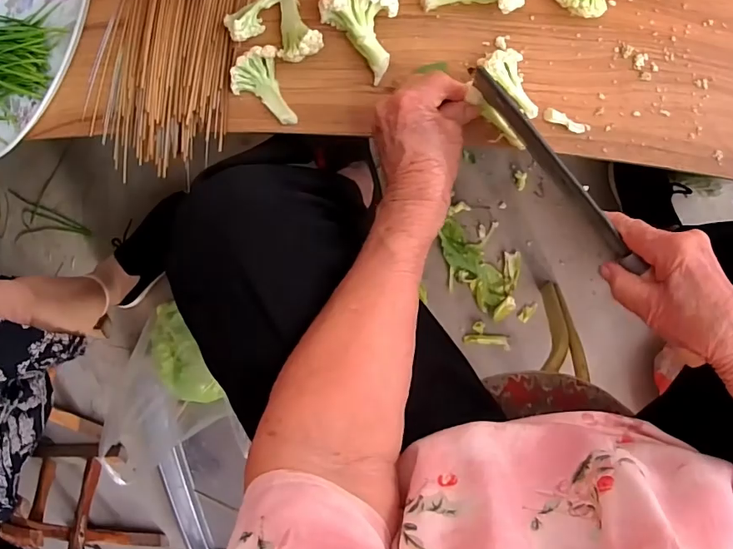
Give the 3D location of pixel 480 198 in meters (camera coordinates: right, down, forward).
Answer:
(0.164, -0.111, 0.722)

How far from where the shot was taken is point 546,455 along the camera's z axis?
0.30 meters

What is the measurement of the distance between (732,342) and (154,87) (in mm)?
539

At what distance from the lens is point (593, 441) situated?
28.9 cm

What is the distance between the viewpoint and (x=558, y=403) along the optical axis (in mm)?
458

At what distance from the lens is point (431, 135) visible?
353 millimetres

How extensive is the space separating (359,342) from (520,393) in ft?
0.75

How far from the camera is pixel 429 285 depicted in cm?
74.8

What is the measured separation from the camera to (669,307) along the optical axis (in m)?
0.28

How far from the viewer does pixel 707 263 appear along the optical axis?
270 mm

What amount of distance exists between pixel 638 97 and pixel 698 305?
0.724ft

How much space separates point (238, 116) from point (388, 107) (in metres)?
0.17

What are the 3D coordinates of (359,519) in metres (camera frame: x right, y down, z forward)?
(-0.007, 0.124, 0.239)

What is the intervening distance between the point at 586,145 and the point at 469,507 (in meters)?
0.32

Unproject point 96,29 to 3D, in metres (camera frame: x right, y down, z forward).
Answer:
(-0.325, -0.273, 0.483)

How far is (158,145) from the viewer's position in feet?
1.55

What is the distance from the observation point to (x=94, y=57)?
0.49 m
